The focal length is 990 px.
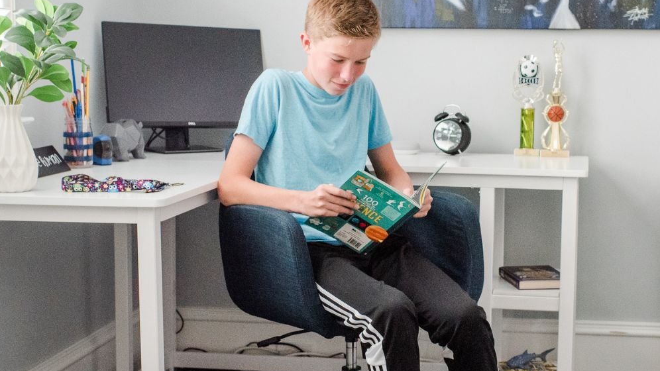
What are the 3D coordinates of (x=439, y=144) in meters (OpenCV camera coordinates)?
(0.31, -0.12, 2.73)

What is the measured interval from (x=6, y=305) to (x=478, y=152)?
4.57 feet

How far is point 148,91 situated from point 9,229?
2.18 feet

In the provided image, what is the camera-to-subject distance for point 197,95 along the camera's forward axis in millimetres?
2924

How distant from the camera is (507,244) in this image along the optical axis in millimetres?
2977

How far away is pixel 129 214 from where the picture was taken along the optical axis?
1988 mm

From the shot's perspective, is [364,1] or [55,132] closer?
[364,1]

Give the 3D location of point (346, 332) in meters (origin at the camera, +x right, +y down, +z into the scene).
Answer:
(0.04, 0.31, 2.09)

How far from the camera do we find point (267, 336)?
10.4 ft

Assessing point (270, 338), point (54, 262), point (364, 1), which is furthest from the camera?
point (270, 338)

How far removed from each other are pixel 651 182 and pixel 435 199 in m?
0.90

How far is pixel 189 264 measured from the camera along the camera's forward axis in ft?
10.6

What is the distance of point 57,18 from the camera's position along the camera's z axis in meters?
2.12

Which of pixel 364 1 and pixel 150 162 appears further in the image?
pixel 150 162

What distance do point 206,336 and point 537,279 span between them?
114 cm

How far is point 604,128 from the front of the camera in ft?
9.45

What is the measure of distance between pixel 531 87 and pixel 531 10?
0.22 meters

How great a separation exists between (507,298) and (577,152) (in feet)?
1.87

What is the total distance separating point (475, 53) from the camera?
2.93m

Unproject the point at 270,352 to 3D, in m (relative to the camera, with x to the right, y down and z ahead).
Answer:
(-0.19, 0.53, 3.16)

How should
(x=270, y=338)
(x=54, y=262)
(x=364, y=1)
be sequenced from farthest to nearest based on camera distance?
(x=270, y=338)
(x=54, y=262)
(x=364, y=1)

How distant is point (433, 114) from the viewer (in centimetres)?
299
